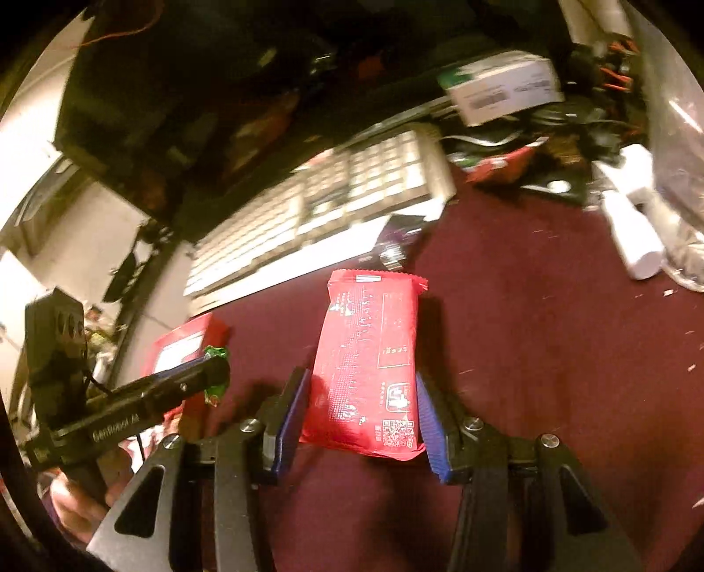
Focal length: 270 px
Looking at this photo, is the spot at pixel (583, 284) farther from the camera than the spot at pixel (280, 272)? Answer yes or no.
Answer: No.
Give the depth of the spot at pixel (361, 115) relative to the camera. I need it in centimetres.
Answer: Roughly 26.6 centimeters from the viewpoint.
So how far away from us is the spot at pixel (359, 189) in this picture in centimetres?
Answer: 24.2 centimeters, roughly.
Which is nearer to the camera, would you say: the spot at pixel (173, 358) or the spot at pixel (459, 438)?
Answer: The spot at pixel (459, 438) is closest.
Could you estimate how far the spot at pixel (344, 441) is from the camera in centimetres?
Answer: Somewhere near 10.7 centimeters.
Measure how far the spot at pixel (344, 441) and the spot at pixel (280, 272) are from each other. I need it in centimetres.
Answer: They're about 21.8 centimeters apart.
